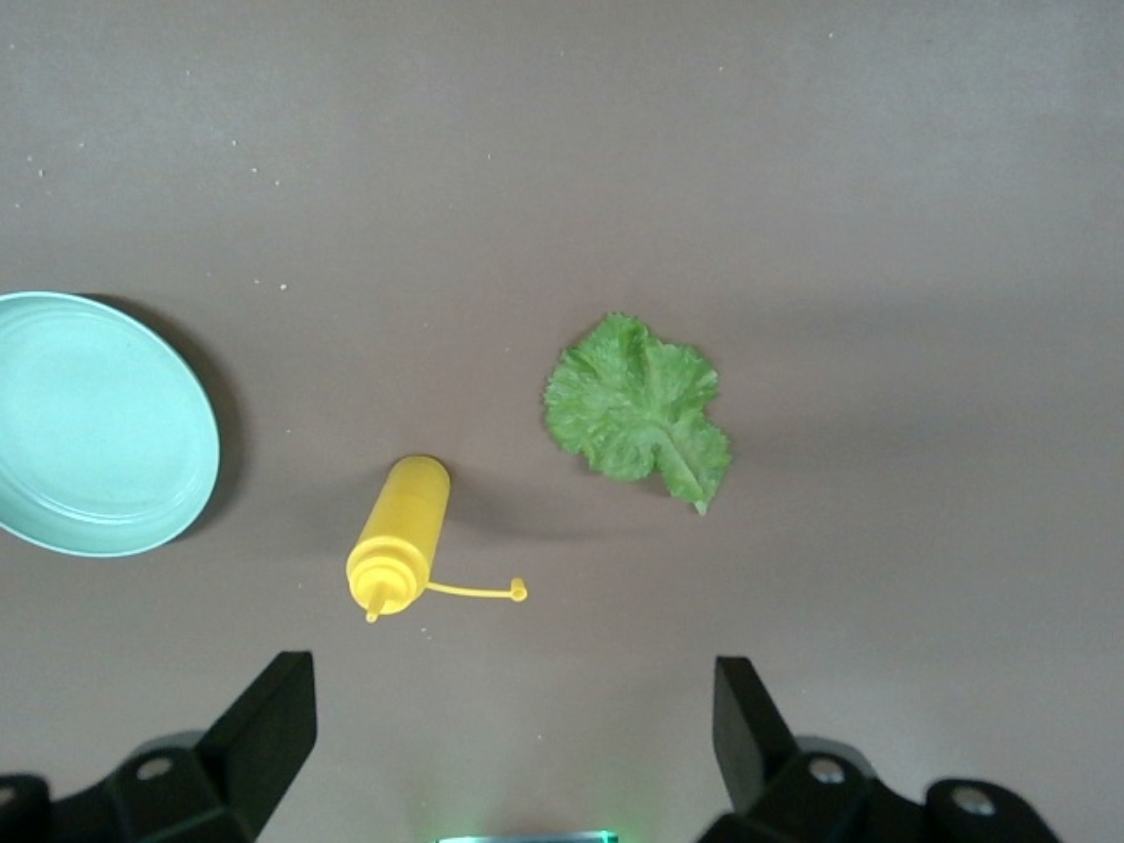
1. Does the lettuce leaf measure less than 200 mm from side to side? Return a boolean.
true
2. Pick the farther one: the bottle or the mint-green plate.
the mint-green plate
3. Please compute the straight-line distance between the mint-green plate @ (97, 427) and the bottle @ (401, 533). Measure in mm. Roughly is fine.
approx. 276 mm
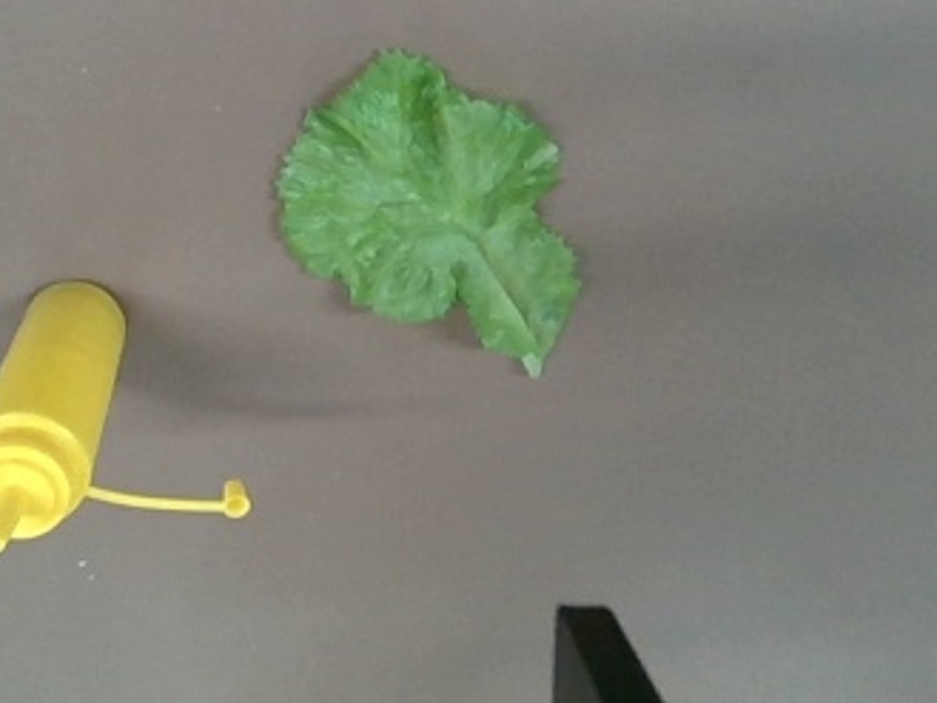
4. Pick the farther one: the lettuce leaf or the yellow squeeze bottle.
the lettuce leaf
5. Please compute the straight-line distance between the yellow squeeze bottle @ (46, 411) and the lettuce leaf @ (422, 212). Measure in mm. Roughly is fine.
approx. 191 mm
